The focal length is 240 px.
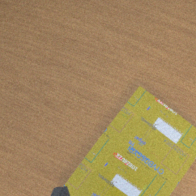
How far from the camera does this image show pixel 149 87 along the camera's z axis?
46.0 centimetres

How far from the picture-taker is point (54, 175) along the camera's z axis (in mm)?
430

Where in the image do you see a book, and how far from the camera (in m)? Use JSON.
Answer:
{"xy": [135, 164], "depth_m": 0.411}

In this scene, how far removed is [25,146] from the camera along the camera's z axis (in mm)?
449

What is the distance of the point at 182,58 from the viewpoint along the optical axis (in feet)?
1.55

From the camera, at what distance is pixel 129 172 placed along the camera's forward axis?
0.41m

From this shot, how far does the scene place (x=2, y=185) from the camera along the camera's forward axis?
432 millimetres

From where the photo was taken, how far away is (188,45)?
479mm

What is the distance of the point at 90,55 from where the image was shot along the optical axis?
0.49 metres
